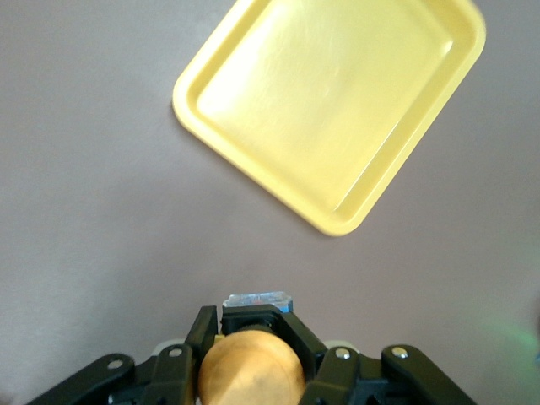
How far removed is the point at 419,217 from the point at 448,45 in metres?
0.230

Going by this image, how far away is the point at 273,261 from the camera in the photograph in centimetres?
40.7

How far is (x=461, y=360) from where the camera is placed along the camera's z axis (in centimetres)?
51.3

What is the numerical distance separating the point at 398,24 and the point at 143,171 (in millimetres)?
356

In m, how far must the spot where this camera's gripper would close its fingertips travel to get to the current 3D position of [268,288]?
0.252

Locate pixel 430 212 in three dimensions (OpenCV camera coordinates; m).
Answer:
(0.223, 0.012, 0.456)

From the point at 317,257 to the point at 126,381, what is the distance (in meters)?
0.334

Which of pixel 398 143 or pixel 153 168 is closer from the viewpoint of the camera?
pixel 153 168

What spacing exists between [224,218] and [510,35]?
46.2cm

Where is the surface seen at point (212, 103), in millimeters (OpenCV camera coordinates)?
(-66, -111, 361)

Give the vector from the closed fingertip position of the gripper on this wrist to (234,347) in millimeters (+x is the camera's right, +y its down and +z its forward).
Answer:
(-3, -9, -49)

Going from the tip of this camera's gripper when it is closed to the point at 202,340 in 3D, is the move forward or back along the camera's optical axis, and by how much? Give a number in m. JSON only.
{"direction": "back", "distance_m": 0.035}

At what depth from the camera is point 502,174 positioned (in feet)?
1.571

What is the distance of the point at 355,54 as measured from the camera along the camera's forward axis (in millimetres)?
395

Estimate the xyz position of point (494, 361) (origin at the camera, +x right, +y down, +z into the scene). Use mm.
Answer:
(365, 260, 532)

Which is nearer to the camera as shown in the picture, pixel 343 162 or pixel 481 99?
pixel 343 162

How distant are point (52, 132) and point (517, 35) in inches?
23.53

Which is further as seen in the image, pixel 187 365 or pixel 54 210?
pixel 54 210

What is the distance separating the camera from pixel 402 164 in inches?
15.82

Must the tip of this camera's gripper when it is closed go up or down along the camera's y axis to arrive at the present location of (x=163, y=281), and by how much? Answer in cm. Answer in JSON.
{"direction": "down", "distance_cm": 3.0}

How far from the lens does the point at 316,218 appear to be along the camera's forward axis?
1.268 feet

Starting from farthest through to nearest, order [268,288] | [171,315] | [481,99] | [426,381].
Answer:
[481,99] → [268,288] → [171,315] → [426,381]

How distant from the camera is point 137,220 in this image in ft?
1.179

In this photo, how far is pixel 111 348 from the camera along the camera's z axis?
37.2cm

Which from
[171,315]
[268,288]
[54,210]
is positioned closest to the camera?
[54,210]

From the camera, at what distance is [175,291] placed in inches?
15.02

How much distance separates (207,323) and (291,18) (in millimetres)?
353
